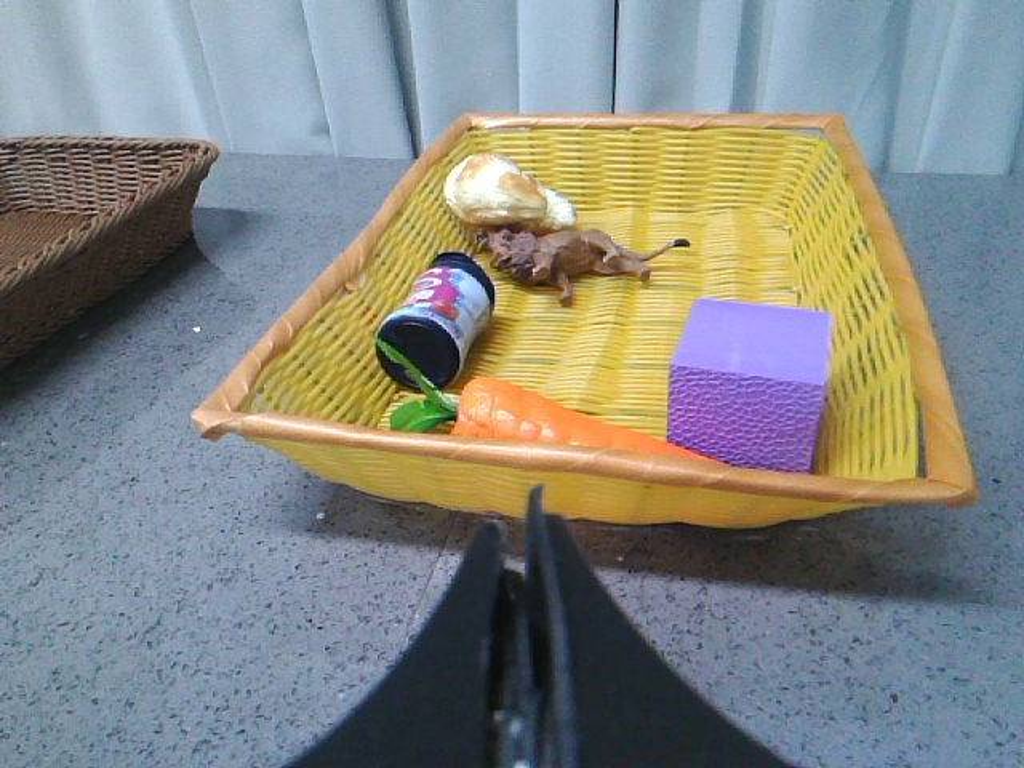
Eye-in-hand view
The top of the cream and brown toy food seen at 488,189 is 8.3 centimetres above the work surface.
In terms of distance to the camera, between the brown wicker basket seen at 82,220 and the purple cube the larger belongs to the brown wicker basket.
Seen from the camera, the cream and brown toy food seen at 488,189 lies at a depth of 49.8 centimetres.
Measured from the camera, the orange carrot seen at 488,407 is 34.5 centimetres away.
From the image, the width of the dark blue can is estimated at 4.3 centimetres.
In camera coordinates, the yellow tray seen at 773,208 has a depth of 57.7 centimetres.
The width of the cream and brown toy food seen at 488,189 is 4.1 centimetres.
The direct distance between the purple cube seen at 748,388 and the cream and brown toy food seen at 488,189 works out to 24.2 centimetres.
